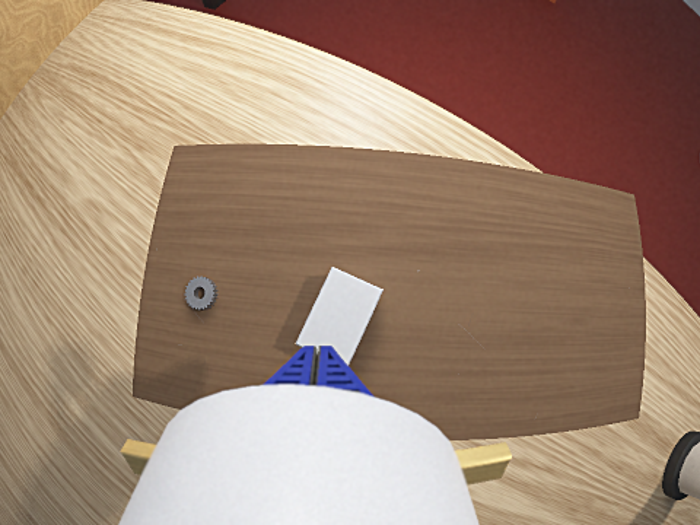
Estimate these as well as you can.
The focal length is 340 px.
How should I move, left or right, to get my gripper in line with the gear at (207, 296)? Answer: left
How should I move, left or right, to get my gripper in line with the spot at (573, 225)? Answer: right
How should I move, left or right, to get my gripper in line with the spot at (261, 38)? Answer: left
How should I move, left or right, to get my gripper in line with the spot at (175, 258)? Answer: left
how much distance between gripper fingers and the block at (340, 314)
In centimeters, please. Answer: Around 10.9 cm, I'd say.
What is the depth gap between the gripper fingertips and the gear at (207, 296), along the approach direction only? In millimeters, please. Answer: About 132 mm, forward only.
